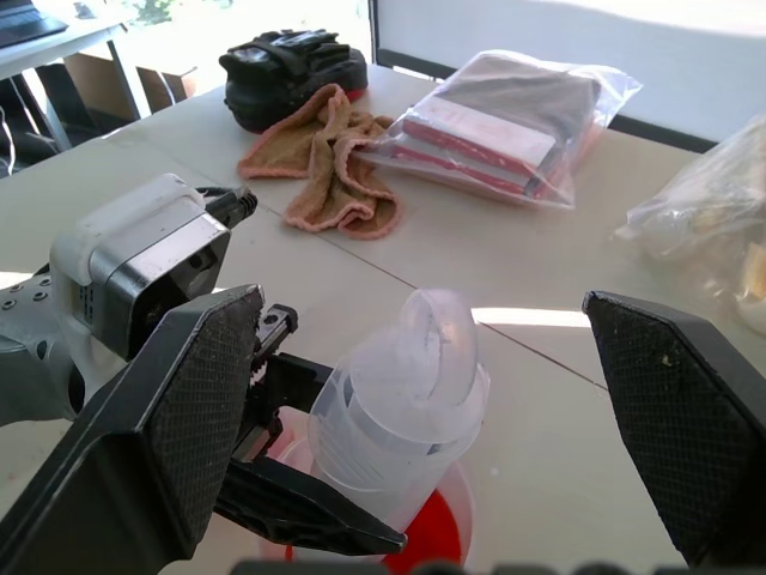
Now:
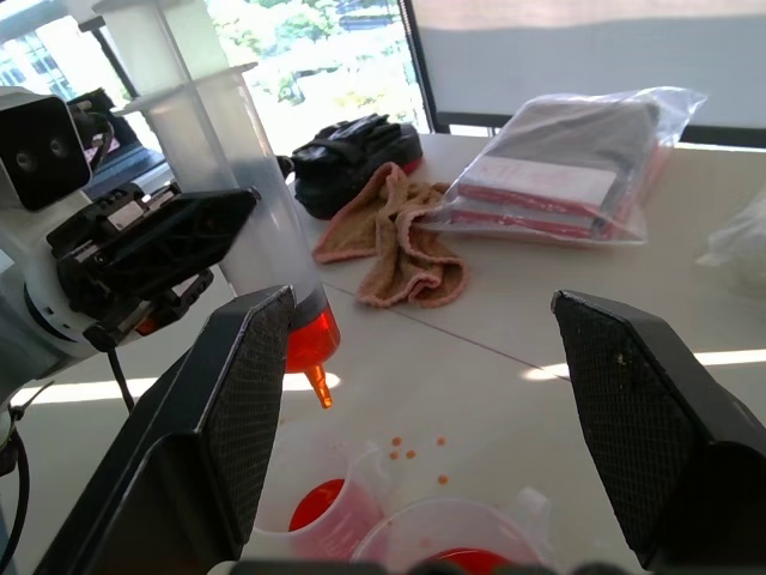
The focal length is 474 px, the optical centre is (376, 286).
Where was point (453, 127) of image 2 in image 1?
[395, 67]
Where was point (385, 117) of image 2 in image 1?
[334, 36]
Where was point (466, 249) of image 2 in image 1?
[400, 187]
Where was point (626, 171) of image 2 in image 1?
[564, 139]
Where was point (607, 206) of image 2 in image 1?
[543, 168]
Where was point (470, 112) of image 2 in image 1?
[414, 55]
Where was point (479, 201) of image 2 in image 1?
[422, 141]
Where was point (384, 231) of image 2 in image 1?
[320, 155]
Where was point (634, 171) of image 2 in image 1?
[572, 141]
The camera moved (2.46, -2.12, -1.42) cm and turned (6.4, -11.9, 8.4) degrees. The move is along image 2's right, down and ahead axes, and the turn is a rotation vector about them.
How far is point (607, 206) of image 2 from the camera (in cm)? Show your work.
In image 1: (543, 168)
Lens distortion: small
With the camera's turn undone = (543, 168) rotated by (-6.4, 11.9, -8.4) degrees = (640, 182)
Shift in x = 640 − 607 = 33 px
Pixels from centre = 640 − 376 = 264 px
Depth = (focal length × move right − pixels from centre × move ahead) / shift = (474 × 2.46 − 264 × (-1.42)) / 33 = (1166.04 − (-374.88)) / 33 = 1540.92 / 33 = 46.7 cm
